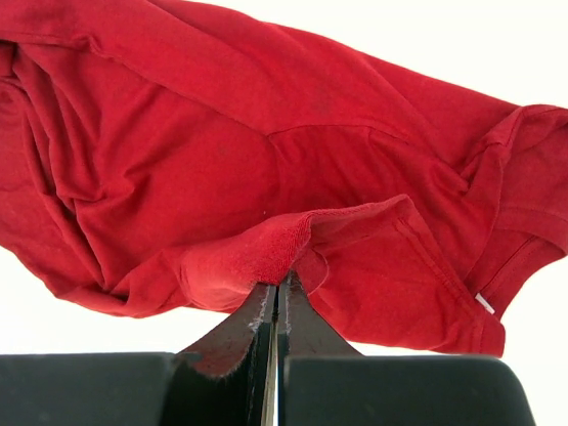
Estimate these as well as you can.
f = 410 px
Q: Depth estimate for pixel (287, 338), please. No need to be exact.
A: 3 in
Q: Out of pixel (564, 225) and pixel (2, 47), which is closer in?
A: Pixel (564, 225)
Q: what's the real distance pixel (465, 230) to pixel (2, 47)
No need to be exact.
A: 17 in
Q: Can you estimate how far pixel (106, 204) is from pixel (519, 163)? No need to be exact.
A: 14 in
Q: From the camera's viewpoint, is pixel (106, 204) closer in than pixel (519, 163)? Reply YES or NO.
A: NO
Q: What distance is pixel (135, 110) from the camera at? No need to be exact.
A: 14 in
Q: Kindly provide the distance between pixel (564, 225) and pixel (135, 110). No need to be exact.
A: 14 in
